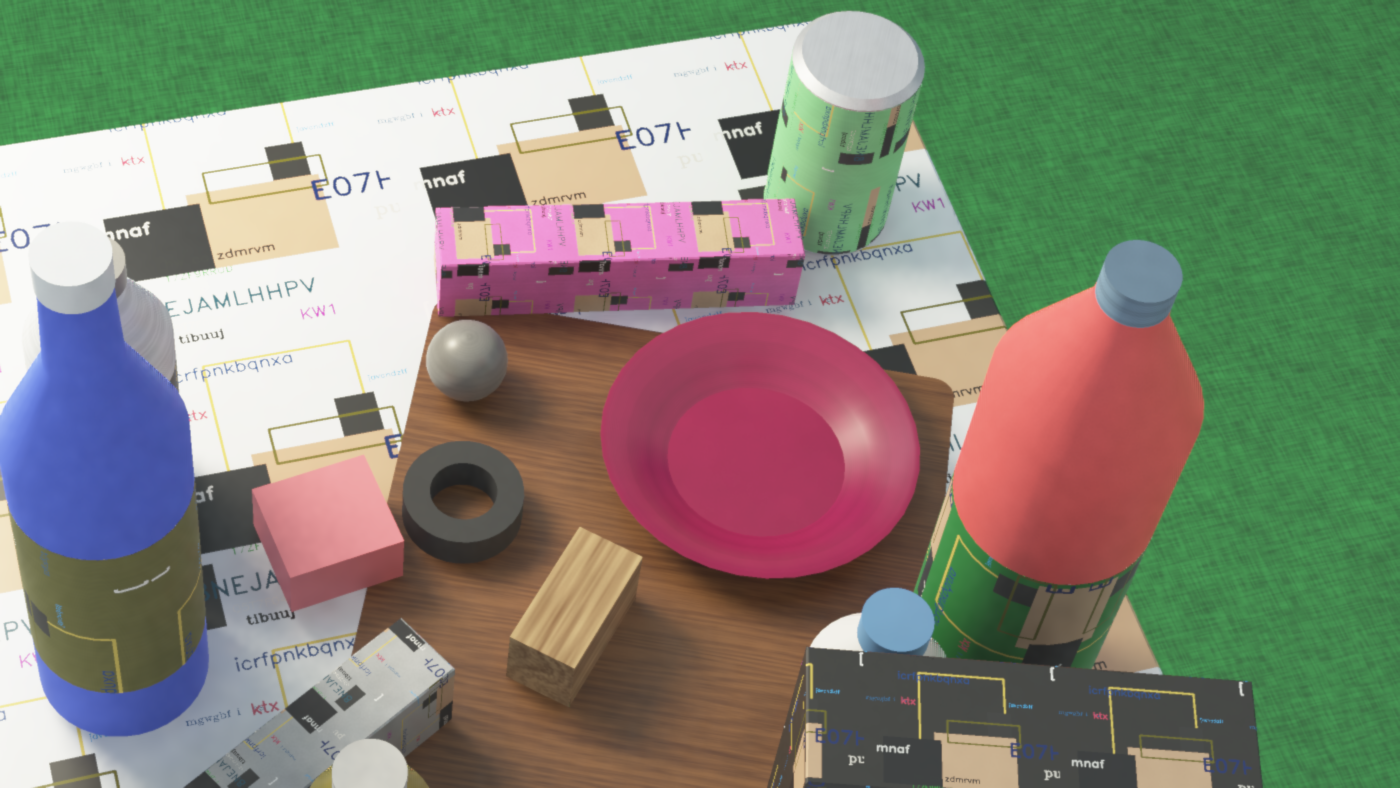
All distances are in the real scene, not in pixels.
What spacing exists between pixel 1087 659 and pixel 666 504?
223 mm

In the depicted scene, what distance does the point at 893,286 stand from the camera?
55.13 inches

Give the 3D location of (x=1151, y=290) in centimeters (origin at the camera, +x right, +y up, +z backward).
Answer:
(17.0, 3.9, -101.3)

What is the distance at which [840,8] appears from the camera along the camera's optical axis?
267.5cm

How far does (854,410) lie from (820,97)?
0.512 feet

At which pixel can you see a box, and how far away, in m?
(617, 256), 1.337 m

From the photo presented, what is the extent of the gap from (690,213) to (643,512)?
0.554ft

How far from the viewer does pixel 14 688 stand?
3.976 feet

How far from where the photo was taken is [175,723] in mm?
1210

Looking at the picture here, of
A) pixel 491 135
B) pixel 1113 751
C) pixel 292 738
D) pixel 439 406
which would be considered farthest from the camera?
pixel 491 135

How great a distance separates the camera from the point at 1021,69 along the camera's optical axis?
2.654 metres

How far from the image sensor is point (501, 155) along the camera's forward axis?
4.668 feet

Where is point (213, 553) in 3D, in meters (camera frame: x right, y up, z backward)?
(-0.228, -0.075, -1.264)

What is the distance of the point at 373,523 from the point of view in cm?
124.6

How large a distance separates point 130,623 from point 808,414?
373 millimetres

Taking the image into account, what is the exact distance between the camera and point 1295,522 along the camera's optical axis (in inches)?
93.43

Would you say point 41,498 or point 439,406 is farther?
point 439,406

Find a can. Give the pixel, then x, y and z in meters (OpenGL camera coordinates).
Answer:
(845, 127), at (0.071, 0.131, -1.321)

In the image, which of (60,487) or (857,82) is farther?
(857,82)
